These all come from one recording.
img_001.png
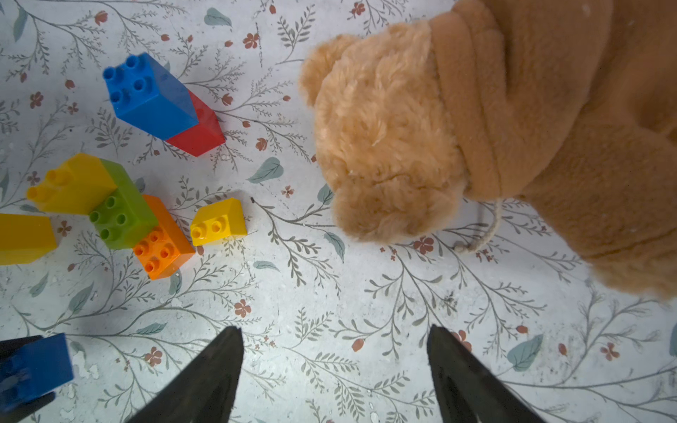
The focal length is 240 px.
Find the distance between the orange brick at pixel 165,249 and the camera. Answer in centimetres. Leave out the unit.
19.4
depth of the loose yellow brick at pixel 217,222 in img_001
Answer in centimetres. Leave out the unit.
18.2
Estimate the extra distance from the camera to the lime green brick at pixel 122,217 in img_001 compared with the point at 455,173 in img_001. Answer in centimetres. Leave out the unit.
6.6
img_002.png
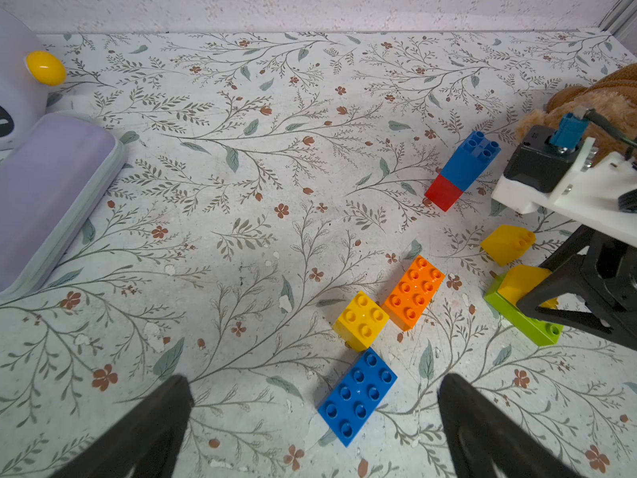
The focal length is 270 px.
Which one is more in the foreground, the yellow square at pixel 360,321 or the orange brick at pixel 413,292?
yellow square
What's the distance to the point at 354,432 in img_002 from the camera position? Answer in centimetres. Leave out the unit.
20.1
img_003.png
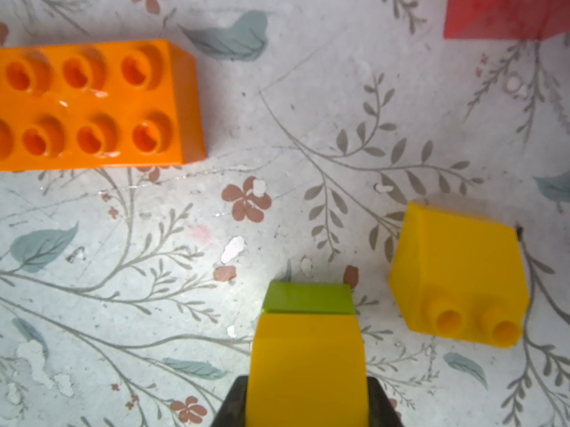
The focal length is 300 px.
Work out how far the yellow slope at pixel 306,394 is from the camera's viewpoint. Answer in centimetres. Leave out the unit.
7.6
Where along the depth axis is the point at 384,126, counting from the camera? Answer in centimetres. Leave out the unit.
10.1
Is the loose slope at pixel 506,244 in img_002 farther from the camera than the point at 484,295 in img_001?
yes
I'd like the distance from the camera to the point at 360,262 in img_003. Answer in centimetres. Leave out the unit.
11.2
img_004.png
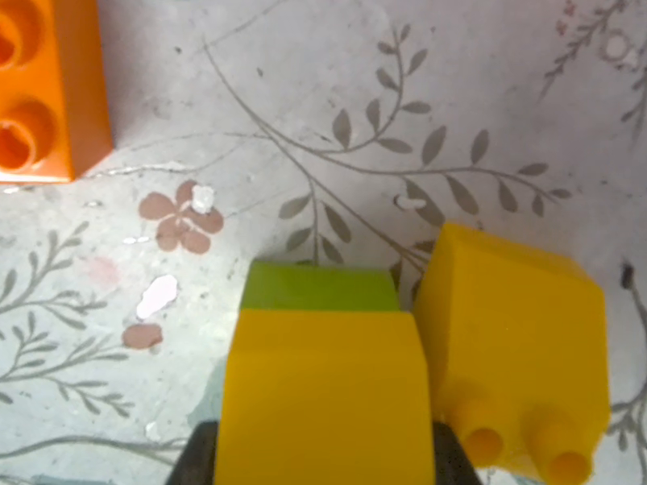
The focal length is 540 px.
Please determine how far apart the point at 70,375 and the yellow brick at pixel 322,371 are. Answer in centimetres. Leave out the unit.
7.7
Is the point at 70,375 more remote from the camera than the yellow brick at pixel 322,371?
yes
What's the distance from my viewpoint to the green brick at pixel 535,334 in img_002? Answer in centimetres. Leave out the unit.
24.3
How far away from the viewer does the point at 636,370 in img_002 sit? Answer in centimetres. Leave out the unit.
24.8
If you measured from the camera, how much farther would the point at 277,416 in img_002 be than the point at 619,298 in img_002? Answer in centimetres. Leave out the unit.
5.4
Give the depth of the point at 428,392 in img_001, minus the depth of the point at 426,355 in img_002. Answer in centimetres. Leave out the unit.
-5.7
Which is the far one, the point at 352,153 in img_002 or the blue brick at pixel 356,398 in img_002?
point at 352,153 in img_002
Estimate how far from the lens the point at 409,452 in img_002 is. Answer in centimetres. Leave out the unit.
21.3
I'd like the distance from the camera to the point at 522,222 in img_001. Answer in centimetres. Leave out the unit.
19.4
